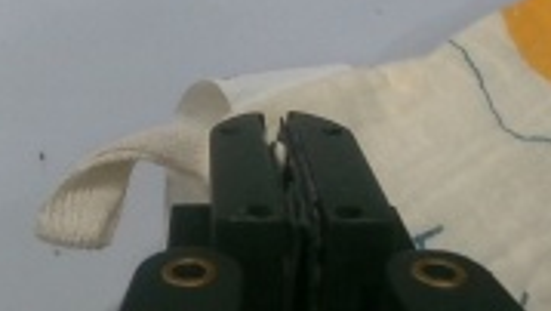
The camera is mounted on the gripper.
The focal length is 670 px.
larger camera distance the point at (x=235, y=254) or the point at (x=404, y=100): the point at (x=404, y=100)
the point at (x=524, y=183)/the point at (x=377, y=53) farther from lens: the point at (x=377, y=53)
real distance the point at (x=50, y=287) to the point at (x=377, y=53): 9.7 cm
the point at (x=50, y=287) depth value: 14.0 cm
